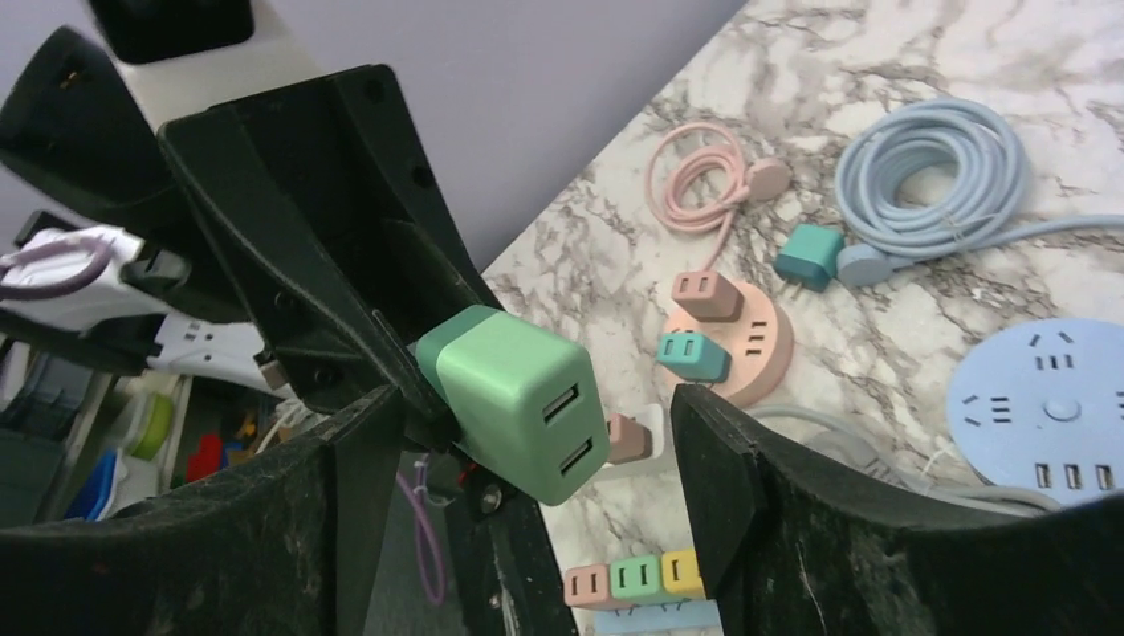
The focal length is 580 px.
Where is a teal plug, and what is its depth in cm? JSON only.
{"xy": [509, 374], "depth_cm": 13.0}
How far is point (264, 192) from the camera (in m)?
0.165
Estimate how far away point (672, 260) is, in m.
0.588
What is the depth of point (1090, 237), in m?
0.356
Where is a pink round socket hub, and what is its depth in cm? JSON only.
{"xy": [750, 334], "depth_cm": 45.5}
